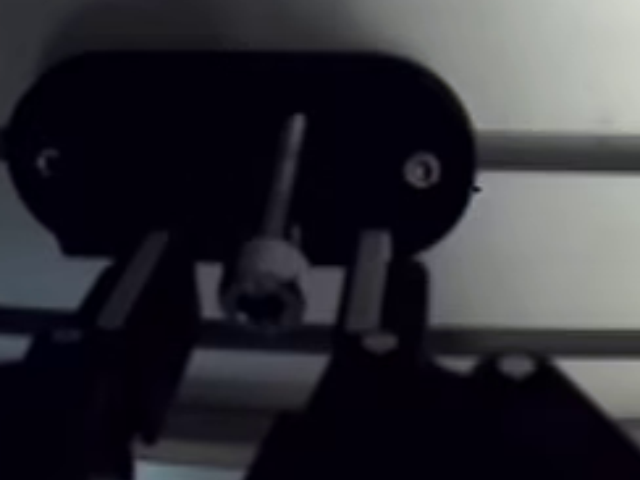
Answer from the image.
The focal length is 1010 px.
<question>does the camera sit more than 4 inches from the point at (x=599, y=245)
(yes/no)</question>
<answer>yes</answer>
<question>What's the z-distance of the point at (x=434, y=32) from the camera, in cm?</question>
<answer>20.2 centimetres</answer>
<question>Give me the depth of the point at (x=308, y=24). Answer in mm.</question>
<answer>205 millimetres</answer>
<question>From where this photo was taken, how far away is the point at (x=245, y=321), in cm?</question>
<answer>17.6 centimetres</answer>
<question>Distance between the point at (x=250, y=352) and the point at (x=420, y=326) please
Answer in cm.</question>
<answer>10.3 centimetres</answer>
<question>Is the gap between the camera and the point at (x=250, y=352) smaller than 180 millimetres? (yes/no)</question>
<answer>no</answer>
